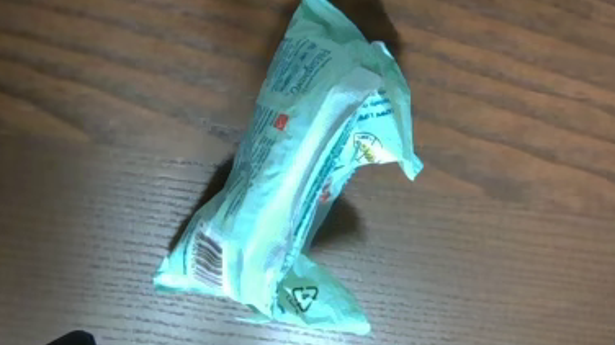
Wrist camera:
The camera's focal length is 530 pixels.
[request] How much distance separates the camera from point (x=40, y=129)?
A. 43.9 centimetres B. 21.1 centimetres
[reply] B
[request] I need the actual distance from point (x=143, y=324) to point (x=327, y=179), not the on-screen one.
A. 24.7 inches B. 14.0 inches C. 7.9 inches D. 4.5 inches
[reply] D
